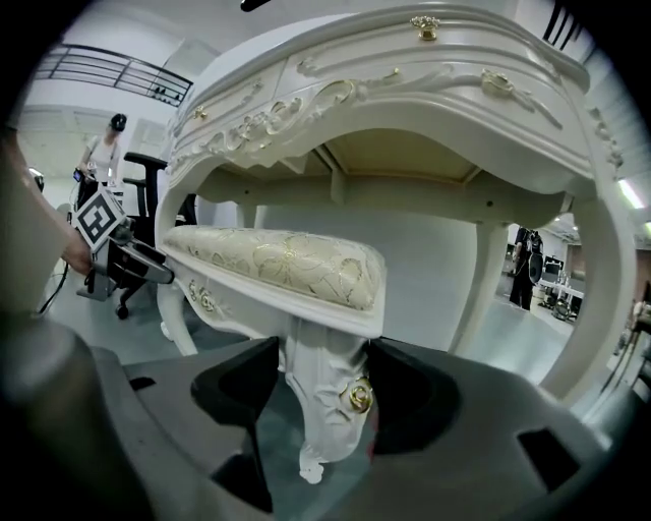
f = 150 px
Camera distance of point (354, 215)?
50.7 cm

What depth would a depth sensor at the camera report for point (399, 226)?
45.5 cm

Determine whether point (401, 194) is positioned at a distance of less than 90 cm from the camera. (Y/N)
Y

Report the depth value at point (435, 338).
44.2 cm

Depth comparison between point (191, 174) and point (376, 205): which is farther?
Point (376, 205)

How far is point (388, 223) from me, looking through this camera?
46.8 cm

